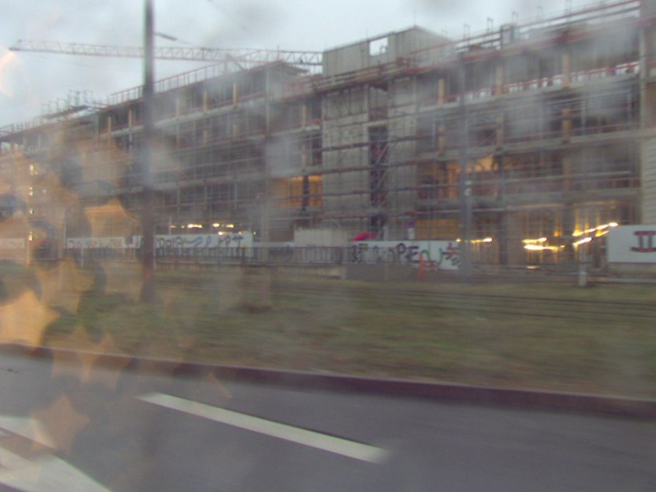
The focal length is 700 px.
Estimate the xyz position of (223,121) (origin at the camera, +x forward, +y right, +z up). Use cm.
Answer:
(7702, -1131, 1339)

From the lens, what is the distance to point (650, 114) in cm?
4445

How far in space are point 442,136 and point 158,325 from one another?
143 feet

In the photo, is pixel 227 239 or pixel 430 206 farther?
pixel 227 239

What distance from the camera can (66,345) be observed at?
977 centimetres

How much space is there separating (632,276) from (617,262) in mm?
1144

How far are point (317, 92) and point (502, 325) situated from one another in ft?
177

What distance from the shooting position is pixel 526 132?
5556cm

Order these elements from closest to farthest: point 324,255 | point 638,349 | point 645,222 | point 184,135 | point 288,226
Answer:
point 638,349 → point 645,222 → point 324,255 → point 288,226 → point 184,135

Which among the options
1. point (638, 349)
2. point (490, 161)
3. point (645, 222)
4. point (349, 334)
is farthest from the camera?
point (490, 161)

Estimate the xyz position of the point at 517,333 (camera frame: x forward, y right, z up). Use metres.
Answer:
(12.09, 3.35, -1.50)

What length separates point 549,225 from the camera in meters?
57.3

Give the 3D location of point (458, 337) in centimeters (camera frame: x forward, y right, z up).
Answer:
(1154, 219, -147)

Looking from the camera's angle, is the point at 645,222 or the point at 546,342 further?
the point at 645,222

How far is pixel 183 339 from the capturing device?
1059 centimetres

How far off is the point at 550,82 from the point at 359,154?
1879cm

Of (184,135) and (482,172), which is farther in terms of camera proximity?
(184,135)

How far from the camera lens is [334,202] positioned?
6386cm

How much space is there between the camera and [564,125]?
4778cm

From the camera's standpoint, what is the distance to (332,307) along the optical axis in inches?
733

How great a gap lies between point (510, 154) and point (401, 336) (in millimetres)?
40126

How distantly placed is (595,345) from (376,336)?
3.42 meters

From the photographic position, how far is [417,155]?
5716 cm
